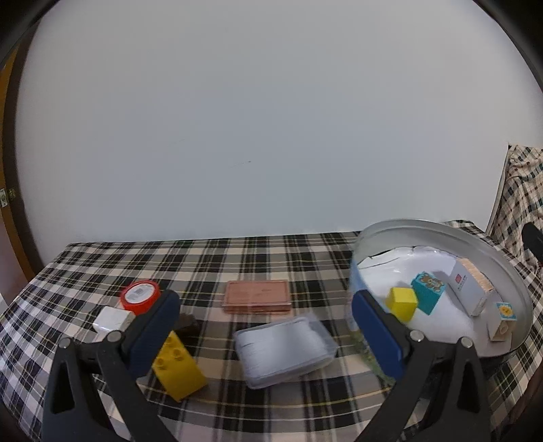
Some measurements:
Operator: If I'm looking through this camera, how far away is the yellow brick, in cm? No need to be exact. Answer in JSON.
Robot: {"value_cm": 12}
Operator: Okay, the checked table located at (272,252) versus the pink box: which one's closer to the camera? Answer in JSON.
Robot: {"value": "pink box"}
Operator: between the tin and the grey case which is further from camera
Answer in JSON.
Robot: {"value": "tin"}
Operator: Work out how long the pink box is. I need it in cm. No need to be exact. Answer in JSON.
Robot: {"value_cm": 7}
